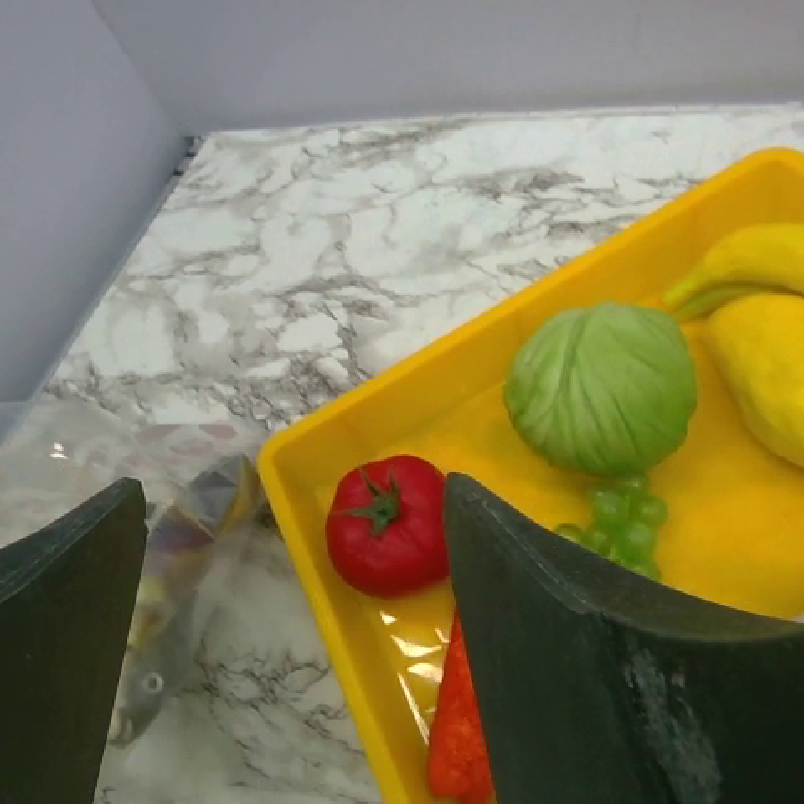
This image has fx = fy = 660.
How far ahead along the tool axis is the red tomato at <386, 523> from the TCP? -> It's 0.099 meters.
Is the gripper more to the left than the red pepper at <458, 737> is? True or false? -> true
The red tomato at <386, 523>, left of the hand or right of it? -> It's right for the red tomato at <386, 523>.
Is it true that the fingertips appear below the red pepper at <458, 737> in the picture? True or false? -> False.
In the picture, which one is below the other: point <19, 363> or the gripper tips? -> The gripper tips appear below point <19, 363> in the picture.
